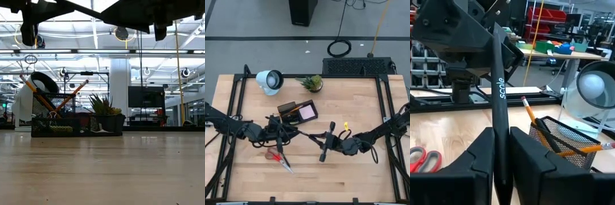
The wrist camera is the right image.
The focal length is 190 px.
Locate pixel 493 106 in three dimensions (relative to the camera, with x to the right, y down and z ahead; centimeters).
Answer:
(-1.2, 0.3, 11.3)

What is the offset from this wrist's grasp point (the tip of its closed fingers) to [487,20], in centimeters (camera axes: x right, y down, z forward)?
(-2.0, -10.7, 8.6)

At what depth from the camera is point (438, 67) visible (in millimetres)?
1916

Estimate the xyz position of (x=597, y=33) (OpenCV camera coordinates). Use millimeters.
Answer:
(1693, -1389, 4026)

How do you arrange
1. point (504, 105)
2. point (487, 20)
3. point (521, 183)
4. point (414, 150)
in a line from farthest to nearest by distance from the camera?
point (414, 150), point (487, 20), point (504, 105), point (521, 183)

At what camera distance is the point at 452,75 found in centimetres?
49.9

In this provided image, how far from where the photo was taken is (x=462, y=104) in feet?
1.764

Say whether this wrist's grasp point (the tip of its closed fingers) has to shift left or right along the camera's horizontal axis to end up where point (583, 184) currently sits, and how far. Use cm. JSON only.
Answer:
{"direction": "right", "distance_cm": 2.2}

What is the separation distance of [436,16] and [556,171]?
0.508 ft

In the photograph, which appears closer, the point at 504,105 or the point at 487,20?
the point at 504,105

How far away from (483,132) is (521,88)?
70.9 cm

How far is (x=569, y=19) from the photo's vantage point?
170.13 inches

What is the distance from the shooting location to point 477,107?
56.2 cm

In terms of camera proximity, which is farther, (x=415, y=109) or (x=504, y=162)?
(x=415, y=109)

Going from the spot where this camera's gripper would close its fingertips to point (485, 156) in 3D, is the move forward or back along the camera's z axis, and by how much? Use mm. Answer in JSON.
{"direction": "back", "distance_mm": 41}

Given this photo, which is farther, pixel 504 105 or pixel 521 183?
pixel 504 105

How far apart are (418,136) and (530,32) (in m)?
4.411

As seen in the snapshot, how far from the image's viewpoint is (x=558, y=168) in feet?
0.207

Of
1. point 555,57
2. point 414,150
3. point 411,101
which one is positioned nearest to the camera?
point 414,150

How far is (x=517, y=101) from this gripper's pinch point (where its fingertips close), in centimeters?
52.0

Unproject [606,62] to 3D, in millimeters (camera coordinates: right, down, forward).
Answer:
(203, -88, 439)

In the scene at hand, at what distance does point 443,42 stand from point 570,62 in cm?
311.3

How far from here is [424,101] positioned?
48.7cm

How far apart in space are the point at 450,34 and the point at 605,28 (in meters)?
4.774

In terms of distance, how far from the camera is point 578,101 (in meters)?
0.441

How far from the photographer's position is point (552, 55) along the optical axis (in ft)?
7.825

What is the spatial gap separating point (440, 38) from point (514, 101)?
0.482 m
